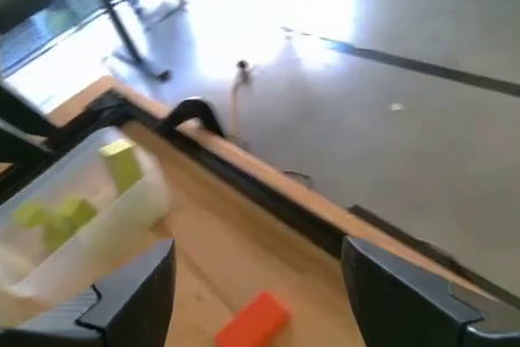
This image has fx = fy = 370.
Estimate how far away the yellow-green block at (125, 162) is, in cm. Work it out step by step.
Real span ≈ 3.2 cm
Edges: (109, 171), (136, 158)
Span in pixels = √((136 − 109)² + (171 − 158)²) = 30 px
Depth = focal length × real span / span in pixels = 370 × 3.2 / 30 = 39.5 cm
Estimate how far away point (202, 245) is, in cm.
38.0
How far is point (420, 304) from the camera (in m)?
0.069
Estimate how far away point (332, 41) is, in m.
2.083
